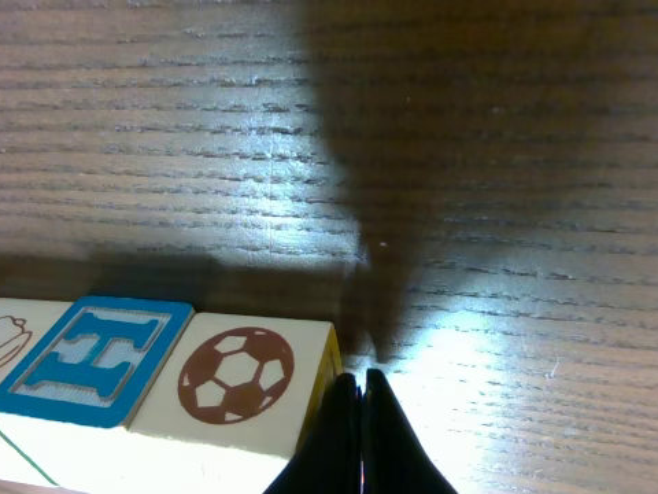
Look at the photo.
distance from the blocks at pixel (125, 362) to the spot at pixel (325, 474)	5.1 cm
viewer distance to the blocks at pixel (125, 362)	8.9 cm
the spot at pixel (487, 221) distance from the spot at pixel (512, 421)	5.7 cm
